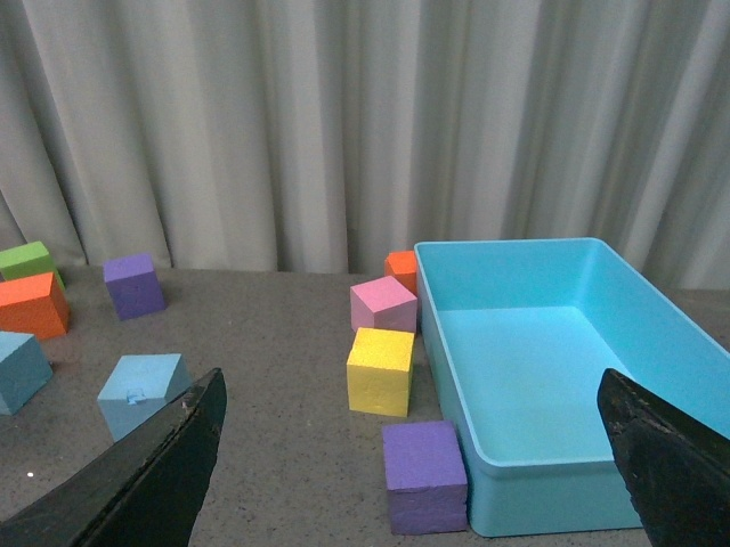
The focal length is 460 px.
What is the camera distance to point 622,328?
51.2 cm

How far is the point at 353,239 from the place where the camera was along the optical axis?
0.72 meters

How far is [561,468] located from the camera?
0.960 ft

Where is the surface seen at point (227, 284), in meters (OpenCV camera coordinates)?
(-0.207, 0.008, 0.680)

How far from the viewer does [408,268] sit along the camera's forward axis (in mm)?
591

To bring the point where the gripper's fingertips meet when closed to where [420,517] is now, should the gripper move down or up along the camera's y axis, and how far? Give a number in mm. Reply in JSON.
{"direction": "down", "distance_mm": 157}

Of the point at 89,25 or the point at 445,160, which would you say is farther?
the point at 445,160

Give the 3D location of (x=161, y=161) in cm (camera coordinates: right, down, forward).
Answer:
(-29.5, -17.0, 65.2)

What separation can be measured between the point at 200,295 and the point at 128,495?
622mm

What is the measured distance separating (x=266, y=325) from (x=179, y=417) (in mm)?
517

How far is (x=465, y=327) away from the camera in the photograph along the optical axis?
0.58 meters

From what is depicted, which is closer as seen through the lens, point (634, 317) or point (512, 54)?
point (634, 317)

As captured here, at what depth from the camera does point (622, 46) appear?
533mm

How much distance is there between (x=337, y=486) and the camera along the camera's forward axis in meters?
0.39

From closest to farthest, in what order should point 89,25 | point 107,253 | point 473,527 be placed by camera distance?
point 473,527 → point 89,25 → point 107,253

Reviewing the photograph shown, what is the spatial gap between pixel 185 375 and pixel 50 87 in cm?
41.4

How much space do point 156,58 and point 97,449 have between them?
0.47 metres

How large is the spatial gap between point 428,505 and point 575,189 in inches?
19.40

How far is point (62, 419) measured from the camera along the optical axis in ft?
1.49

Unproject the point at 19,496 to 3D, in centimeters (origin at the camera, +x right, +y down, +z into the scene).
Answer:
(-29.3, 18.4, 38.2)

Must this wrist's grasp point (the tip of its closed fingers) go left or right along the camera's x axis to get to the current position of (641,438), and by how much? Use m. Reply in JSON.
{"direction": "right", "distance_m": 0.044}

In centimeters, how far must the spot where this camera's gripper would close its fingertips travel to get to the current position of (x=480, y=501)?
27.1

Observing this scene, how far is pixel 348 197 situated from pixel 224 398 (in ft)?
1.96

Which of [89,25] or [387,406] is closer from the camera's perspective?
[387,406]

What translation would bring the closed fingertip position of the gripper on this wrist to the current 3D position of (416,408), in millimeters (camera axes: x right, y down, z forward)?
(44, 109, 362)

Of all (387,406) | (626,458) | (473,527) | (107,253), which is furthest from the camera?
(107,253)

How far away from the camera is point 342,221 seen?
0.68 meters
